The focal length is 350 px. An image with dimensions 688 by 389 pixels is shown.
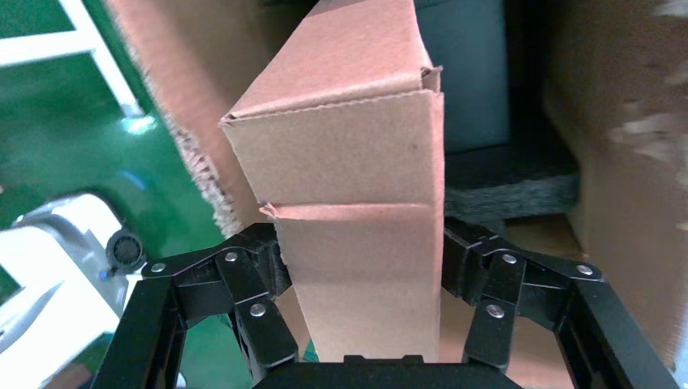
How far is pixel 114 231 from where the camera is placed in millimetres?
1417

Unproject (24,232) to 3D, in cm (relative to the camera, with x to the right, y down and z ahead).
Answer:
(-114.9, 12.4, 125.6)

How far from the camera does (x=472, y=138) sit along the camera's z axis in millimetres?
411

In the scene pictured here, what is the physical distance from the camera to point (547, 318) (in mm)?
117

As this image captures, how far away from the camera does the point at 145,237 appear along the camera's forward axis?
1438mm

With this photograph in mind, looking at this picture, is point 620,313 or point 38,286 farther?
point 38,286

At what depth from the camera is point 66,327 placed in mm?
1318

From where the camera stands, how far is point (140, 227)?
4.620ft

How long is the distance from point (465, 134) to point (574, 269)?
32.1 centimetres

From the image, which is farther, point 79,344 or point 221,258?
point 79,344

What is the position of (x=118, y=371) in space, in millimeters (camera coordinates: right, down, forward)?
(-49, 37, 75)

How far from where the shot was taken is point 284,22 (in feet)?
1.282

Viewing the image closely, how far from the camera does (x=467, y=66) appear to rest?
1.206ft

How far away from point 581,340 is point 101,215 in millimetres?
1650

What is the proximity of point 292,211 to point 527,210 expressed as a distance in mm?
315

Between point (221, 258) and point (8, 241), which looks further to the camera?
point (8, 241)

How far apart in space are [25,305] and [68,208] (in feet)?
1.210

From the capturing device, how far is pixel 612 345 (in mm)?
83

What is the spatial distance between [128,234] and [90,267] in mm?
177

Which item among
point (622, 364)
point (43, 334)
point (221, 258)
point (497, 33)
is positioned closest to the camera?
point (622, 364)

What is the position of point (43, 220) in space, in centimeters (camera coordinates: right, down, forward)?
(-108.3, 8.0, 125.6)

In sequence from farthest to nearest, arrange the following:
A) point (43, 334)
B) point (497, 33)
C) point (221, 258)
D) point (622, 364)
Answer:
1. point (43, 334)
2. point (497, 33)
3. point (221, 258)
4. point (622, 364)

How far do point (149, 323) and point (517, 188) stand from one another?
0.346 meters
